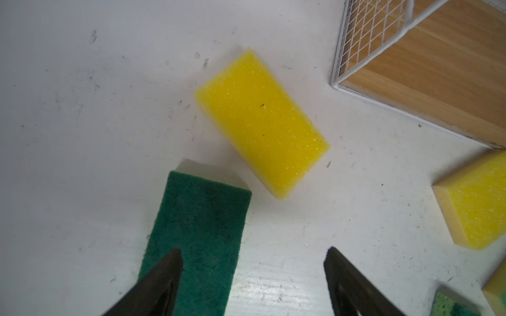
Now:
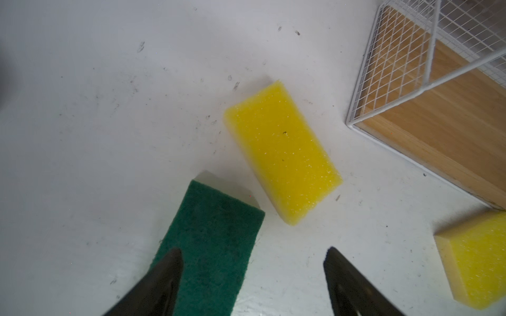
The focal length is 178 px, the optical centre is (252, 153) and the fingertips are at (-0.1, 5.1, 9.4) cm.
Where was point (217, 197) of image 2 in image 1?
[199, 184]
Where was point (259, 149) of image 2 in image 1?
[237, 128]
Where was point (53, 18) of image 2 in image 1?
out of view
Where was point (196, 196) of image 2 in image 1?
[178, 187]
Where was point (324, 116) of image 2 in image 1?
[306, 80]
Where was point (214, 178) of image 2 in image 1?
[197, 164]
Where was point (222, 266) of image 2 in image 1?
[214, 250]
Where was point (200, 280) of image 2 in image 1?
[194, 266]
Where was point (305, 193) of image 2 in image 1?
[291, 166]
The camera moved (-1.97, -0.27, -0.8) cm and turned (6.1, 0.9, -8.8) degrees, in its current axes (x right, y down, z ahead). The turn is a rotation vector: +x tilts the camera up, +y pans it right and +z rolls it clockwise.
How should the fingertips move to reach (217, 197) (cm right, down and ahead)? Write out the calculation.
Same point in image 1: (199, 184)
Lens distortion: small
With the camera's turn undone = (199, 184) rotated by (-6.1, -0.9, 8.8) degrees = (189, 195)
Shift in x = 189 - 217 = -28 px
Pixels from centre = 189 - 252 = -63 px
Depth = (focal length × move right - pixels from centre × move ahead) / shift = (178 × (-1.97) - (-63) × (-0.8)) / (-28) = (-350.66 - 50.4) / (-28) = -401.06 / (-28) = 14.3 cm
Right of the camera ≈ -2.8 cm
Down from the camera ≈ 3.3 cm
Offset = (right, down, depth) - fingertips = (-2.8, 3.3, 14.3) - (-0.1, 5.1, 9.4) = (-2.7, -1.8, 4.9) cm
Is that point where the fingertips would close? no
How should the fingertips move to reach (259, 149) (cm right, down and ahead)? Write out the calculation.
Same point in image 1: (237, 128)
Lens distortion: small
With the camera's turn undone = (237, 128) rotated by (-6.1, -0.9, 8.8) degrees = (237, 145)
Shift in x = 237 - 259 = -22 px
Pixels from centre = 237 - 252 = -15 px
Depth = (focal length × move right - pixels from centre × move ahead) / shift = (178 × (-1.97) - (-15) × (-0.8)) / (-22) = (-350.66 - 12) / (-22) = -362.66 / (-22) = 16.5 cm
Right of the camera = (x - centre x) × depth / focal length = (259 - 252) × 16.5 / 178 = 0.6 cm
Down from the camera = (y - centre y) × depth / focal length = (149 - 153) × 16.5 / 178 = -0.4 cm
Offset = (right, down, depth) - fingertips = (0.6, -0.4, 16.5) - (-0.1, 5.1, 9.4) = (0.7, -5.5, 7.1) cm
Is that point where the fingertips would close? no
